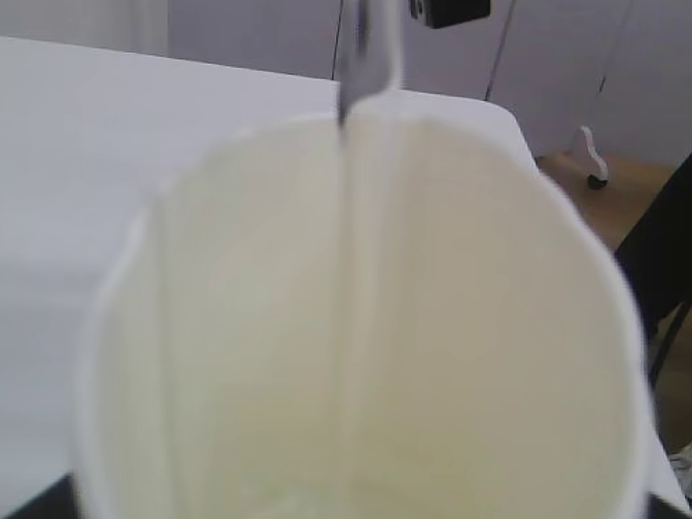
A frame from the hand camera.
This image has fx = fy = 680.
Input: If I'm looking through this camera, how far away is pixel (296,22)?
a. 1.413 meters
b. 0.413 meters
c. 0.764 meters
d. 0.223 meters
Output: a.
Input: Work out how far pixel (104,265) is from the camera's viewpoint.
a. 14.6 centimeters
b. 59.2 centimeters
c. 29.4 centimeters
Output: c.
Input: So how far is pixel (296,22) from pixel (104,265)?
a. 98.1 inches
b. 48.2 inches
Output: b.
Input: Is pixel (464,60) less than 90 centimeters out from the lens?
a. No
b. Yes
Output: a.
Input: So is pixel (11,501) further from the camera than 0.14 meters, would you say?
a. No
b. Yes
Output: b.
